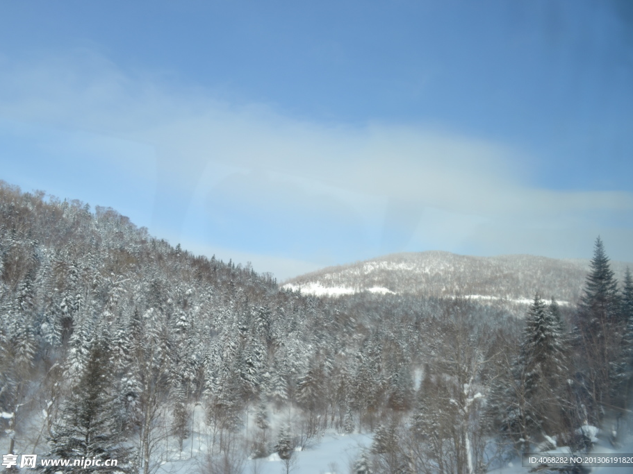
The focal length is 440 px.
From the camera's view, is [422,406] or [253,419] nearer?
[422,406]

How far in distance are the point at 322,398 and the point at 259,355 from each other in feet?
29.8

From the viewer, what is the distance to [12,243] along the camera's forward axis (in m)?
74.7

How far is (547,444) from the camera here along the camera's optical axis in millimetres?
16556

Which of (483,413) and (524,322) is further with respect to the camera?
(524,322)

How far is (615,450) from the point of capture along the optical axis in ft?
40.9

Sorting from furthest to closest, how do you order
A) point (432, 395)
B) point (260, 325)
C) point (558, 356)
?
point (260, 325)
point (558, 356)
point (432, 395)

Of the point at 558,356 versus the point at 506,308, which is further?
the point at 506,308

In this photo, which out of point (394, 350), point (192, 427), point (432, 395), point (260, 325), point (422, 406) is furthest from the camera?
point (260, 325)

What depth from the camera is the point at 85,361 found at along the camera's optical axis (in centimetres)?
3702

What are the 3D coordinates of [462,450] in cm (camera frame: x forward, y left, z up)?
(1353, -455, -666)

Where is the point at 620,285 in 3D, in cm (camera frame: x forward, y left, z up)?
(2002, -1417, -228)

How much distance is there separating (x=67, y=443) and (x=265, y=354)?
39.9 meters

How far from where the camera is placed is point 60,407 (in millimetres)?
32360

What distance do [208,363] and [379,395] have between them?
19.5 m

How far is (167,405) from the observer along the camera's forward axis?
38462 millimetres

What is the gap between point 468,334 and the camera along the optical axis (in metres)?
18.3

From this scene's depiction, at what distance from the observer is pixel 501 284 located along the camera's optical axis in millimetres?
58828

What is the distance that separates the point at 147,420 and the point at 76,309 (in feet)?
143

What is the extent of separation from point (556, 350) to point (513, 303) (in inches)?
1094

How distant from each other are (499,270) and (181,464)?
47.2 m

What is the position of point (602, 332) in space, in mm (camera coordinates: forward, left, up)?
(18465, -12252, -4095)

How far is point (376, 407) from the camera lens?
4866 centimetres
